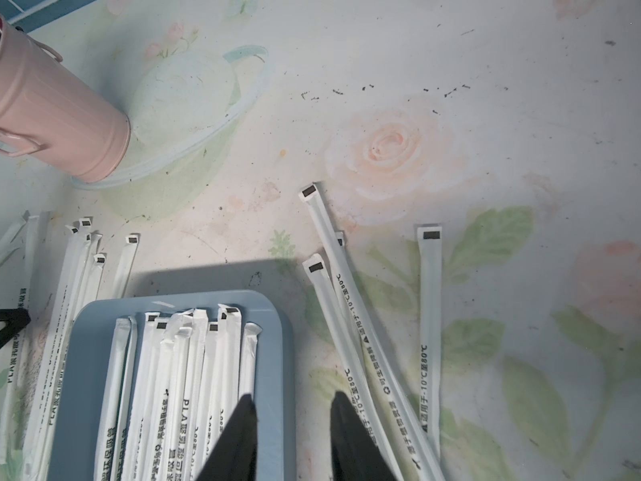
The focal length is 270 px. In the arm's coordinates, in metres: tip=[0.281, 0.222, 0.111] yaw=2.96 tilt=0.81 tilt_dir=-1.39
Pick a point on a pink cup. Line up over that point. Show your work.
Pink cup: pixel (32, 107)
Spot straight below the gripper: (339, 368)
Error right in the image ≈ -0.246 m
Error up in the image ≈ 0.201 m
Image right, in the arm's axes = (cos(yaw), sin(yaw)) = (cos(2.96), sin(2.96)) = (-0.984, 0.181)
Image up, in the arm's axes = (-sin(yaw), cos(yaw)) = (-0.181, -0.984)
Move = error right × image right + error up × image up = -0.246 × (-0.984, 0.181) + 0.201 × (-0.181, -0.984) = (0.206, -0.242) m
Goal = tip + move = (0.281, 0.222) + (0.206, -0.242) = (0.487, -0.020) m
Distance to move = √(0.206² + (-0.242)²) = 0.318 m
Lined up before moving (within 0.02 m)? 0.318 ≥ 0.02, so no
